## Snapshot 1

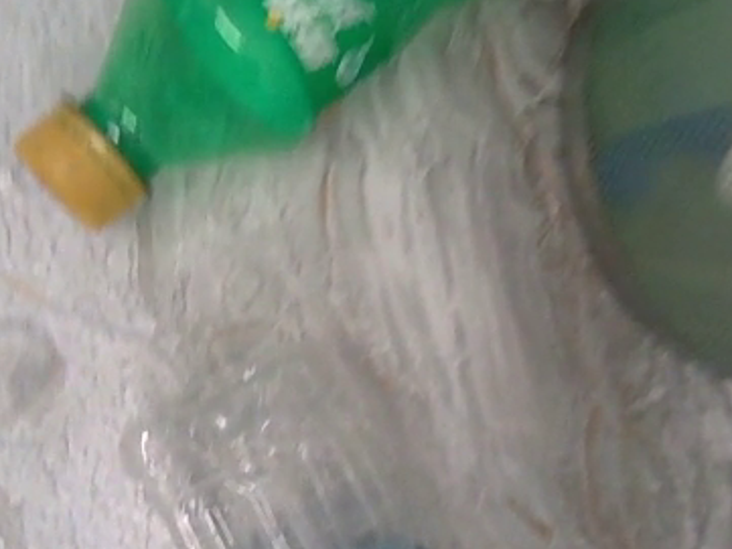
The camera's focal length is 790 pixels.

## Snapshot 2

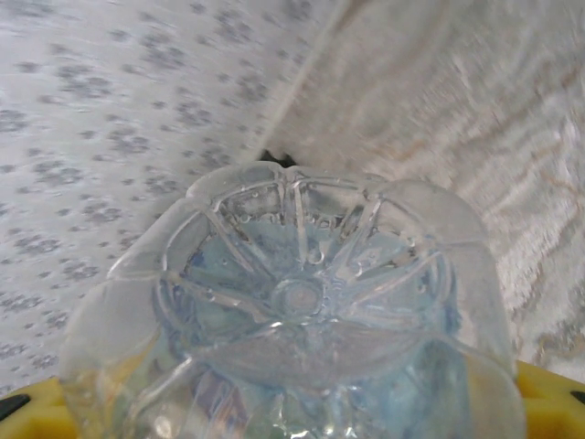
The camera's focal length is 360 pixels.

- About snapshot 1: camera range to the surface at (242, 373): 252 millimeters
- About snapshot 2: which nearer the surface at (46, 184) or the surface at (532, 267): the surface at (532, 267)
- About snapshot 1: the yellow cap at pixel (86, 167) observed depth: 206 millimeters
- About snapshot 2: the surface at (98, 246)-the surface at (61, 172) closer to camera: the surface at (61, 172)
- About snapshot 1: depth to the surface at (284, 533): 253 millimeters
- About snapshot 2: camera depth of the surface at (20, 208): 414 millimeters
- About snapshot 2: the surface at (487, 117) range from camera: 323 millimeters
